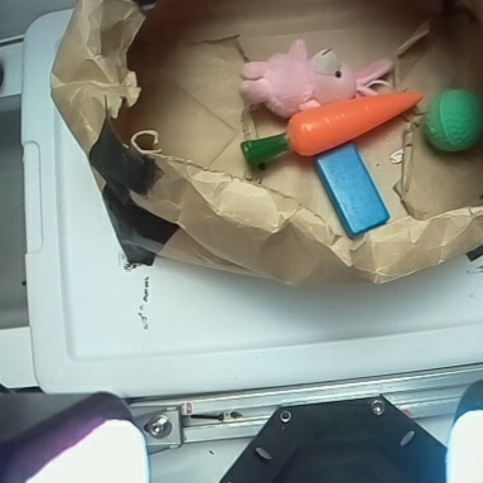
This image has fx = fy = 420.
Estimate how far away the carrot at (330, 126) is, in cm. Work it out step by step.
Actual span ≈ 12.3 cm
Opposite edges: (244, 151), (417, 102)
Span in pixels = √((417 − 244)² + (151 − 102)²) = 180 px
Depth = focal length × actual span / span in pixels = 420 × 12.3 / 180 = 28.7 cm
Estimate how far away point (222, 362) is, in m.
0.28
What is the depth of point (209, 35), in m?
0.30
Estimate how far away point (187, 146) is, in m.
0.30
